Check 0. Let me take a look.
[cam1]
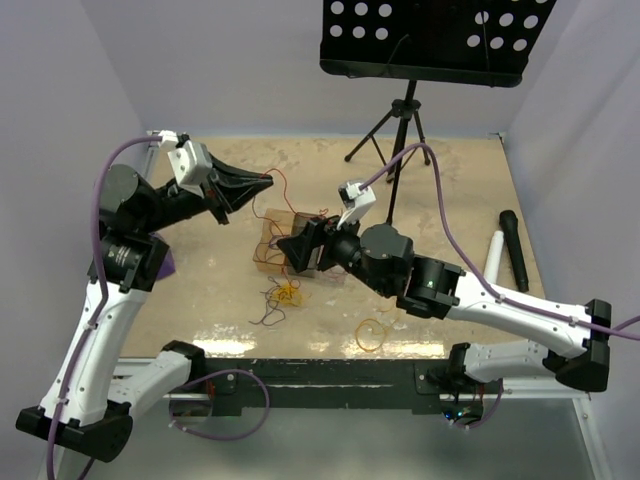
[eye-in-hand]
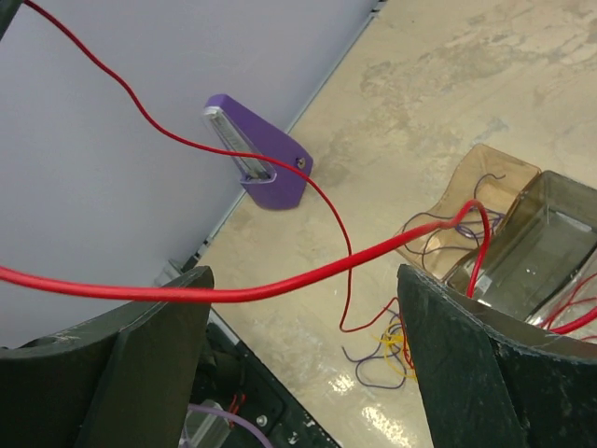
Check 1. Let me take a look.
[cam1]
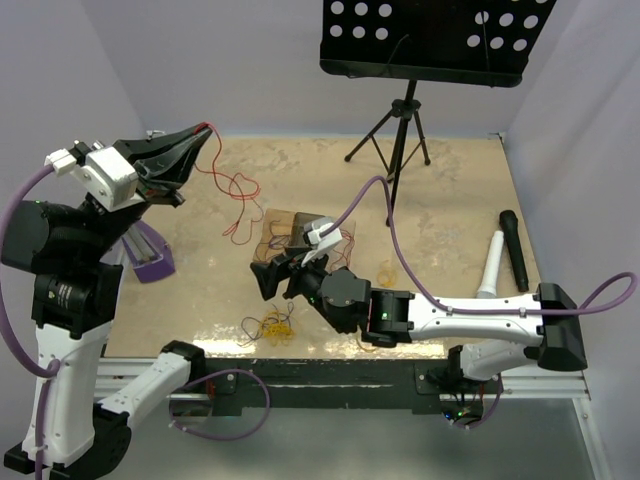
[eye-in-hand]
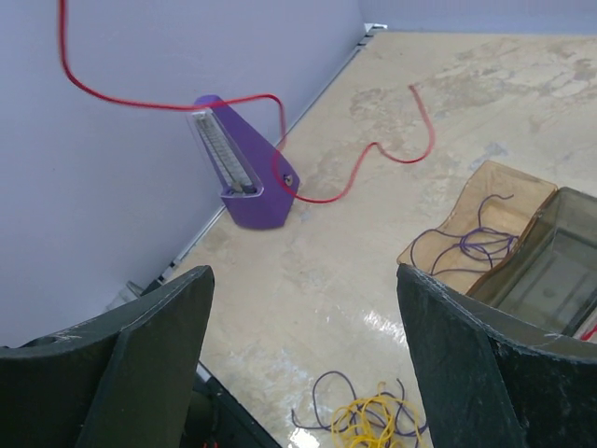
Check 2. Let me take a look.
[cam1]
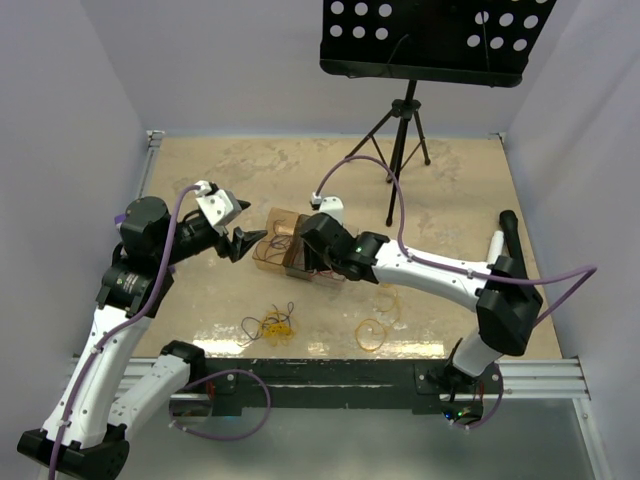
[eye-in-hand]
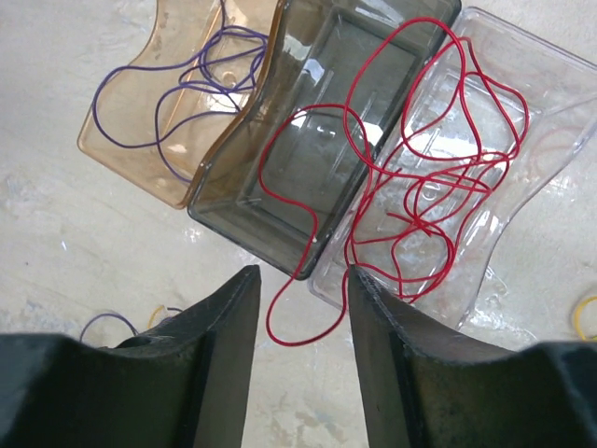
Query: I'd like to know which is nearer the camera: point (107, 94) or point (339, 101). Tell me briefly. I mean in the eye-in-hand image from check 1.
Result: That would be point (107, 94).
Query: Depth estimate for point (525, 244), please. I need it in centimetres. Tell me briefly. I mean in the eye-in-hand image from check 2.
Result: It's about 23.7 centimetres away.
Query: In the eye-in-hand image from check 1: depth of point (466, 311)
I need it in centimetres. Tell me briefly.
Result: Depth: 9.3 centimetres.
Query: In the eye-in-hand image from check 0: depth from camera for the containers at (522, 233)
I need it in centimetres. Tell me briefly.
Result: I'd say 42.0 centimetres.
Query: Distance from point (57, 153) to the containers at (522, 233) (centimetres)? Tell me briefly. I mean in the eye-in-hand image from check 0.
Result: Roughly 63.4 centimetres in a straight line.
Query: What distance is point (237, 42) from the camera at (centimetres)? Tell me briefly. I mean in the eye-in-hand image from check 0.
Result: It's about 64.3 centimetres away.
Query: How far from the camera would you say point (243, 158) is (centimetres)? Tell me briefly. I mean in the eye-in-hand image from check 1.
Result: Roughly 50.3 centimetres from the viewpoint.
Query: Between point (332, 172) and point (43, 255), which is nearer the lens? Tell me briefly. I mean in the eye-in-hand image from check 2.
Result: Point (332, 172), I think.
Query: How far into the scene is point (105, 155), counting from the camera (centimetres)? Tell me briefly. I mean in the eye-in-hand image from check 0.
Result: Approximately 57.4 centimetres.
